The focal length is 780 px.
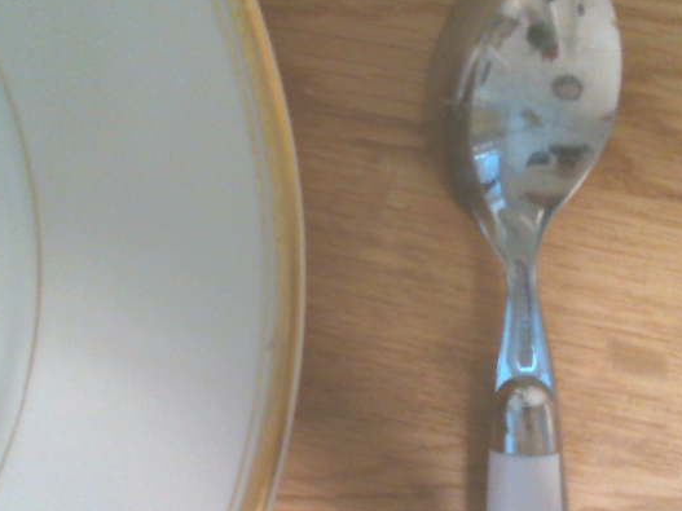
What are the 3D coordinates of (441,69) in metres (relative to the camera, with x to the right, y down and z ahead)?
(0.018, -0.033, 0.141)

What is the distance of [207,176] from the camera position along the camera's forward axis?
0.125m

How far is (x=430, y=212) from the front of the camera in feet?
0.475

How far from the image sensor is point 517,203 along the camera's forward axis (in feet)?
0.450

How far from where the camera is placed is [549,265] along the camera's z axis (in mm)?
144

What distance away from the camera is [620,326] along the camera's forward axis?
144mm

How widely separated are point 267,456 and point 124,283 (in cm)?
3.6

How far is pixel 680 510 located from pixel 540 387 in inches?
1.44

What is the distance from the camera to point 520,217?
0.452 ft

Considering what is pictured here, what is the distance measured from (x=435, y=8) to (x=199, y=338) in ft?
0.239

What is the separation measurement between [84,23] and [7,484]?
7.7 cm

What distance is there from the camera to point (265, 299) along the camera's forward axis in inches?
4.86

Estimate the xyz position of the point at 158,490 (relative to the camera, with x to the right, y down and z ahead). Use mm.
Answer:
(-29, 37, 126)

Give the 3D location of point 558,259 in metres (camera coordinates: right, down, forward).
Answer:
(0.040, 0.001, 0.144)

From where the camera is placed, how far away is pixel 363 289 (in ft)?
0.476

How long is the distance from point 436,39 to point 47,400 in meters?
0.093

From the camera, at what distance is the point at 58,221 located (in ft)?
0.434

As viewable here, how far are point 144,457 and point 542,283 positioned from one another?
0.249 feet
